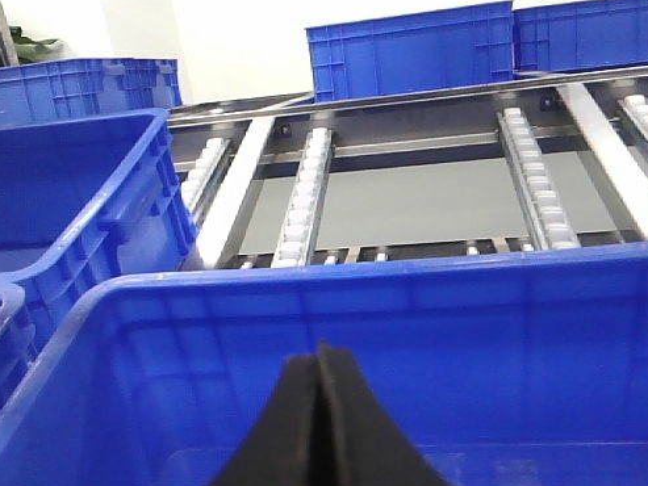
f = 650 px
Please report the distance between the lens and the spot at pixel (527, 405). Measure in cm. Use a full sentence. The camera depth at the spot at pixel (527, 405) is 45.2 cm.
How far off is the spot at pixel (163, 78) from the spot at pixel (103, 365)? Measure in cm. Use a full sentence. distance from the spot at pixel (103, 365) to the spot at pixel (163, 78) is roughly 169.7 cm
Measure how far the spot at pixel (184, 164) and the spot at pixel (26, 423) are from each other. Measure in cm. Use a full sentence. The real-world distance between the spot at pixel (184, 164) and the spot at pixel (26, 423) is approximately 79.8 cm.
Would you say the spot at pixel (163, 78) or the spot at pixel (494, 315) is farther from the camera? Use a full sentence. Given the spot at pixel (163, 78) and the spot at pixel (494, 315), the farther one from the lens is the spot at pixel (163, 78).
Let me know the depth of the spot at pixel (548, 108). Measure in cm. Use a full sentence. Along the camera's viewing axis, the spot at pixel (548, 108) is 102.8 cm out.
Depth estimate for the spot at pixel (103, 365), please. Measure in cm. Use a full sentence. Along the camera's viewing axis, the spot at pixel (103, 365) is 42.5 cm out.
Does the camera see the spot at pixel (184, 164) from a shorter distance than the spot at pixel (26, 423)? No
How far apart, point to point, are the spot at pixel (527, 405) and the spot at pixel (548, 108)? Measure in cm. Use a full sentence. The straight-line distance between the spot at pixel (527, 405) and the spot at pixel (548, 108) is 69.4 cm.
